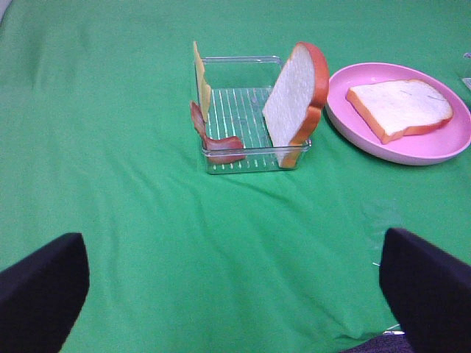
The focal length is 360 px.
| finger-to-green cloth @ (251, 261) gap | 0.279 metres |
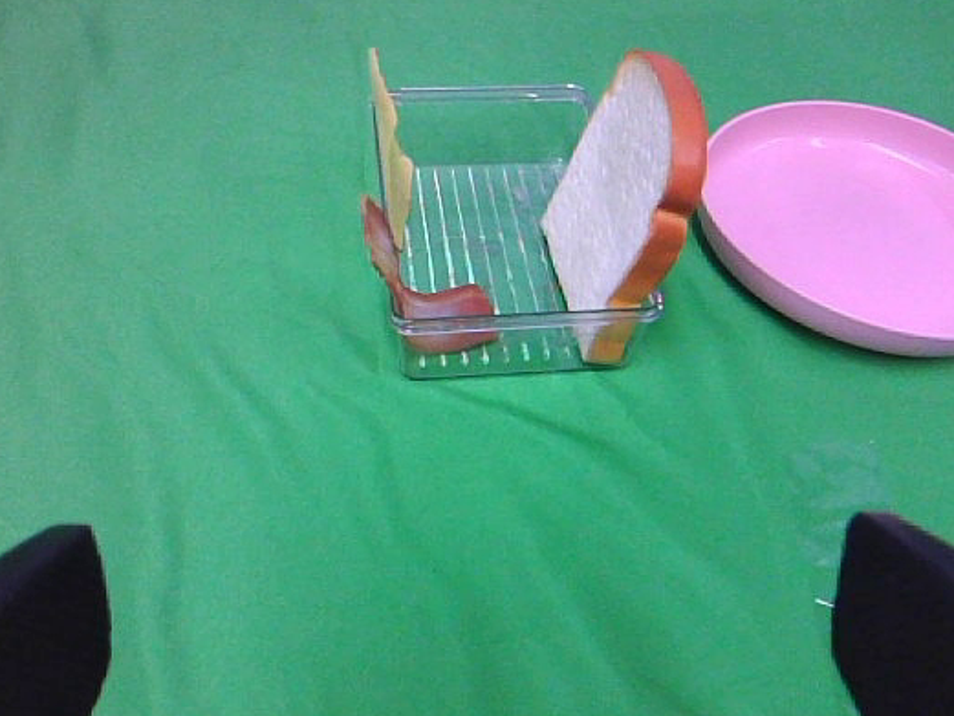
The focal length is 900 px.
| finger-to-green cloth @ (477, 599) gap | 0.277 metres |
